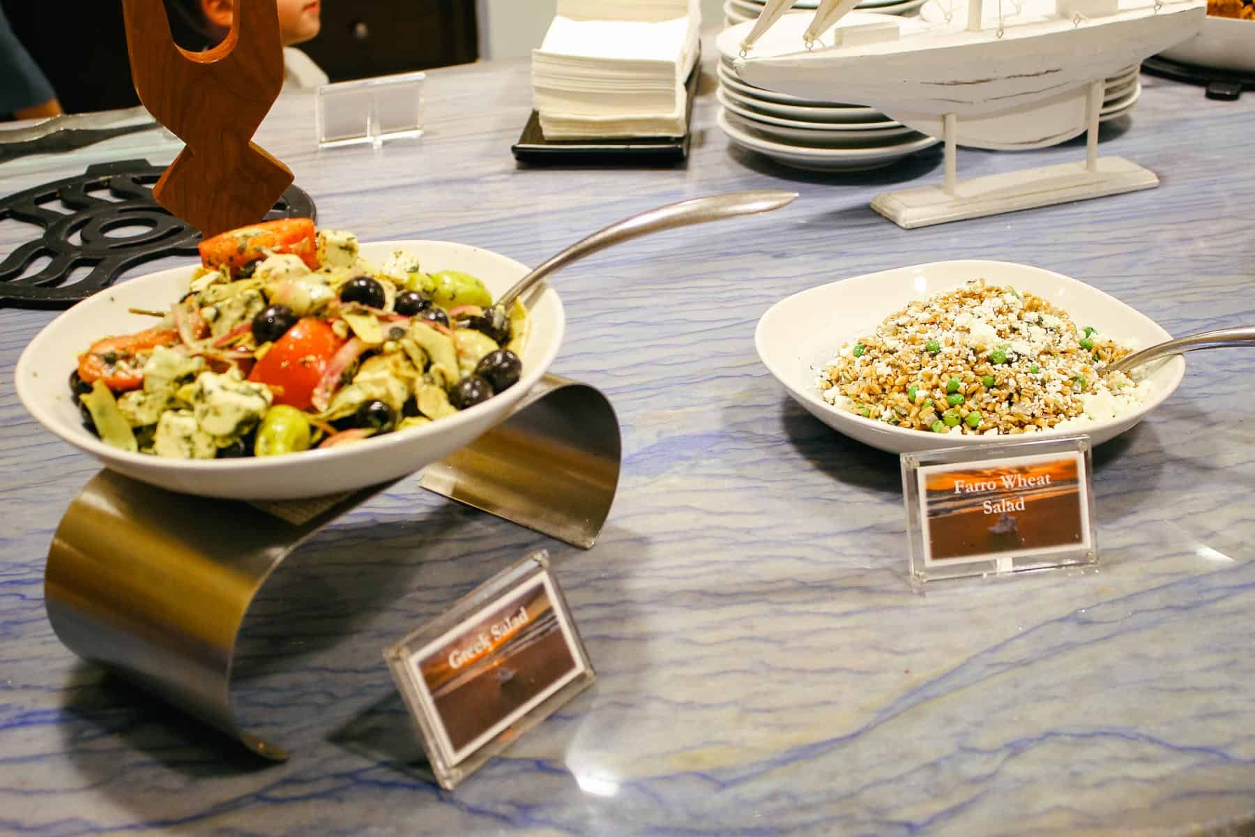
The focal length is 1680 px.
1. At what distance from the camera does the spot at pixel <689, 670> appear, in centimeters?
85.8 cm
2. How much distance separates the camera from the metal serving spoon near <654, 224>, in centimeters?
92.0 cm
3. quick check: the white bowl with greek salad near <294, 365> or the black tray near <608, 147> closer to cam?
the white bowl with greek salad
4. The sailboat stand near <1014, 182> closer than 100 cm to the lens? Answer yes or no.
no
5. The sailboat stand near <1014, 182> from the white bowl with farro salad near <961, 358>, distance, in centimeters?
43.7 cm
